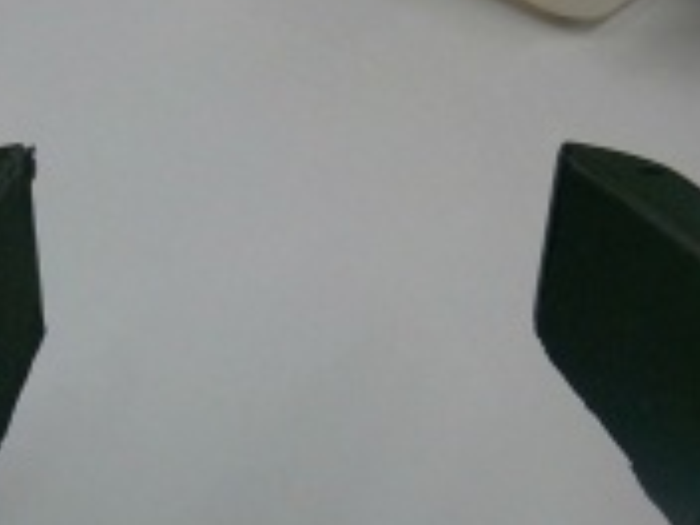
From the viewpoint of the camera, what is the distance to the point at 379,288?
0.263 metres

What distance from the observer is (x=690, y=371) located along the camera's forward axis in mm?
86

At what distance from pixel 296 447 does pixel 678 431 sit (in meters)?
0.141

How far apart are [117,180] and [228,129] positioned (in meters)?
0.049

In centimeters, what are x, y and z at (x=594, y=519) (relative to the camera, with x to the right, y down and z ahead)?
(5.9, 6.3, 22.1)

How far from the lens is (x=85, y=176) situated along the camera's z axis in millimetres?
274

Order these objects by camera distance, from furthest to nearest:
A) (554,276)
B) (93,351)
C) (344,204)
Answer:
1. (344,204)
2. (93,351)
3. (554,276)

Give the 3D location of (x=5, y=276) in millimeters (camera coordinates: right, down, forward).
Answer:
(-37, 2, 88)

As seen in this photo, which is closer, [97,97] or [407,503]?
[407,503]

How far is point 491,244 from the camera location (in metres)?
0.287

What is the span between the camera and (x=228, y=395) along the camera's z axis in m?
0.225

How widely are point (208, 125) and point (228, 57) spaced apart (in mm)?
46

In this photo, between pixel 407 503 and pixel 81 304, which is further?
pixel 81 304

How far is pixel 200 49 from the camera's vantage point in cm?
33.9

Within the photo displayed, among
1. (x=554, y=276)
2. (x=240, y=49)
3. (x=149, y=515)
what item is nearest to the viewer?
(x=554, y=276)

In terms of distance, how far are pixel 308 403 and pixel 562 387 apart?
0.073 m

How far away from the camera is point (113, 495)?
19.7 centimetres

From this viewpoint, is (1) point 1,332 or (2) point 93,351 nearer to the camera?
(1) point 1,332

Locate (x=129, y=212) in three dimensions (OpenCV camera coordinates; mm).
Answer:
(-70, -16, 266)

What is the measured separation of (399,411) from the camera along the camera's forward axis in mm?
232

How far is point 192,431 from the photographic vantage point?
21.5 cm

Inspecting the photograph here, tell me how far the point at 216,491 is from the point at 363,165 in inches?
5.46

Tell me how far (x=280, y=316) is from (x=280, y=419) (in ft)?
0.116
